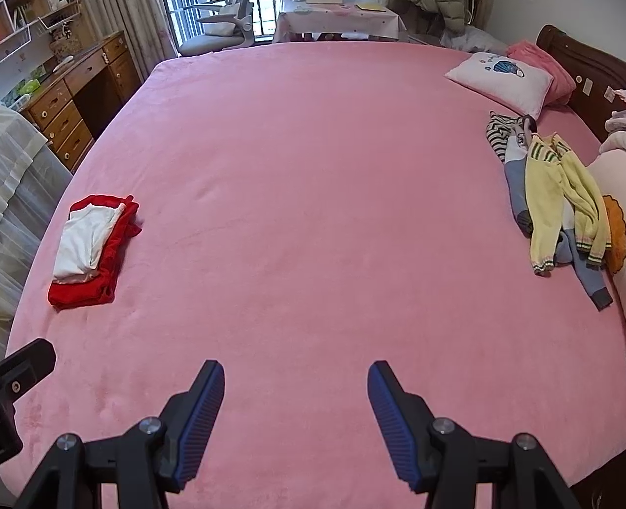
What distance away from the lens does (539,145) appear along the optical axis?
25.63 inches

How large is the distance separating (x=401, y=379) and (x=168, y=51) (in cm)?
258.4

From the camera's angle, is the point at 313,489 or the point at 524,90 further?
the point at 524,90

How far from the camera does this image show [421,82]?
0.98 m

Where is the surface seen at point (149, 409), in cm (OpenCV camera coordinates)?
(-25.6, 23.8, 38.8)

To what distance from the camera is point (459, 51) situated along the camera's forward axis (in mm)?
1245

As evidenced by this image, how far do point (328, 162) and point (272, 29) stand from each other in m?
1.91

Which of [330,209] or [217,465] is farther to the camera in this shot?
[330,209]

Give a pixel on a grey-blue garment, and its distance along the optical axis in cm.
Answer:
(519, 185), 66.9 cm

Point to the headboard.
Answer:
[591,71]

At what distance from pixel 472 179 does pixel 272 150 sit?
0.50m

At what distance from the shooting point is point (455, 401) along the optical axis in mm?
404

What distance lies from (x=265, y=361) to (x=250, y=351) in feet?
0.10

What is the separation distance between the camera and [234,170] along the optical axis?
2.197 ft

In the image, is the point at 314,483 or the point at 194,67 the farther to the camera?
the point at 194,67

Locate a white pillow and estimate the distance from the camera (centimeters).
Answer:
[500, 79], 90.3 centimeters

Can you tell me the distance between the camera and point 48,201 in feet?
3.38

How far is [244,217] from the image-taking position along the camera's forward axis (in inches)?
23.33

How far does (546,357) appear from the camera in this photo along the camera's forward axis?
0.44 meters

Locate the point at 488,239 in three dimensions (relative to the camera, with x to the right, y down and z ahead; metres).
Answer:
(0.383, -0.042, 0.594)
